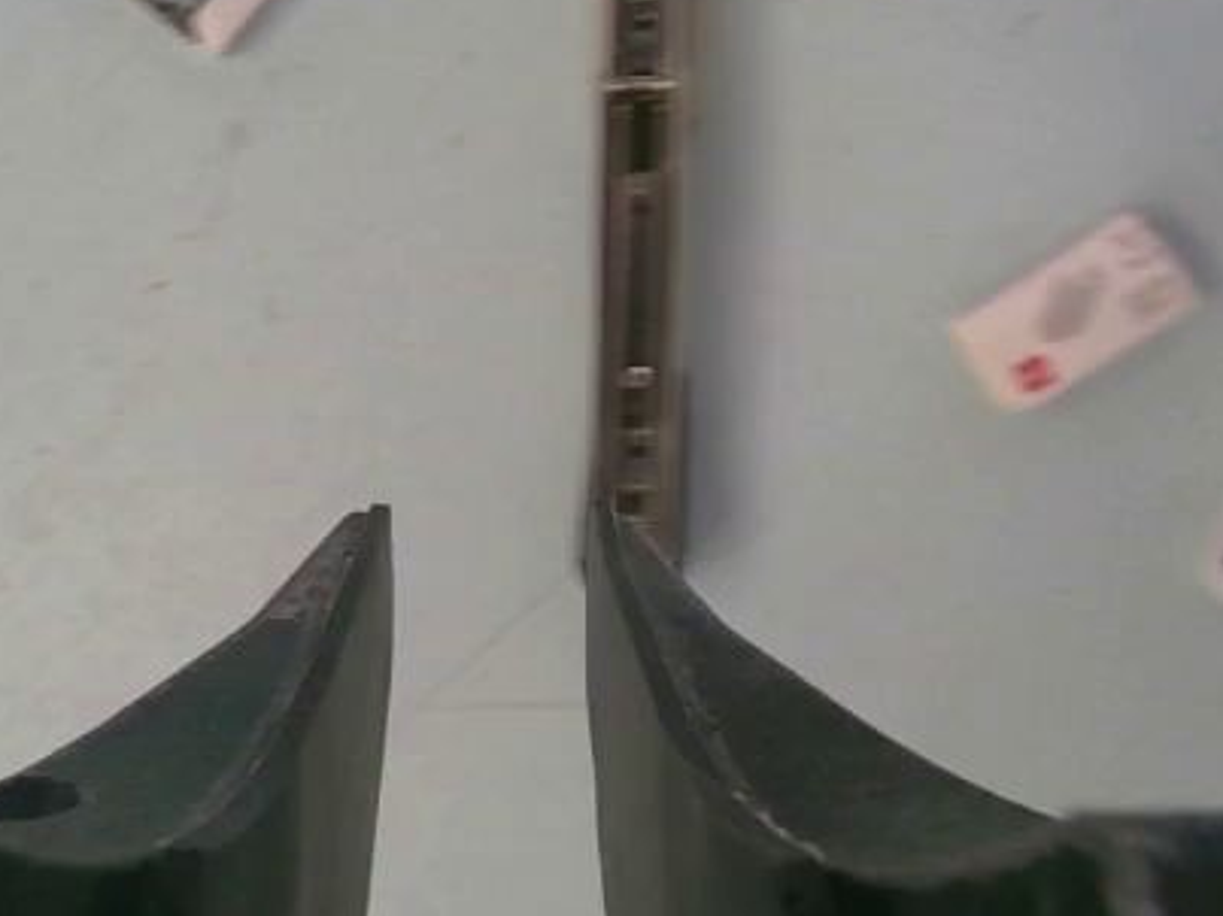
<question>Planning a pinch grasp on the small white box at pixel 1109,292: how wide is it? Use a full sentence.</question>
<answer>The width across the small white box at pixel 1109,292 works out to 3 cm.</answer>
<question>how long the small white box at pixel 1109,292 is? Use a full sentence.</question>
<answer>The physical length of the small white box at pixel 1109,292 comes to roughly 6 cm.</answer>
